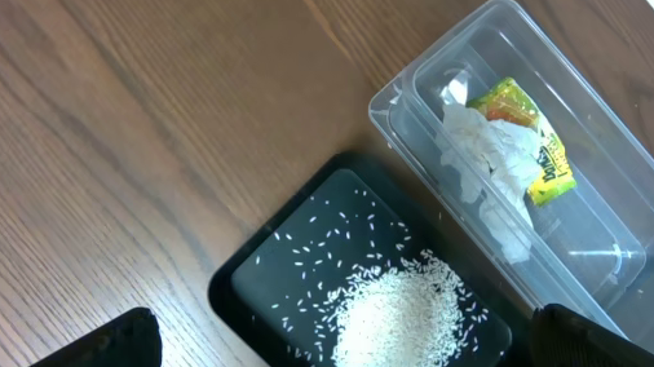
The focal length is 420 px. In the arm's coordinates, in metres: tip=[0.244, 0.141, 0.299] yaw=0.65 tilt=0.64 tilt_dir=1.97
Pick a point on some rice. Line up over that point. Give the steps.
Rice: at (394, 327)
Spot straight below the gripper: (282, 267)
Offset right in the image ≈ 0.109 m
Offset up in the image ≈ -0.057 m
Image right, in the arm's axes = (cos(yaw), sin(yaw)) = (cos(0.65), sin(0.65)) = (0.796, 0.605)
Image up, in the arm's axes = (-sin(yaw), cos(yaw)) = (-0.605, 0.796)
Move = offset right × image right + offset up × image up = 0.109 × (0.796, 0.605) + (-0.057) × (-0.605, 0.796) = (0.121, 0.021) m
New position = tip + move = (0.244, 0.141) + (0.121, 0.021) = (0.365, 0.162) m
Length of the move = √(0.121² + 0.021²) = 0.123 m
Lined up before the move (within 0.02 m)? 0.123 ≥ 0.02, so no
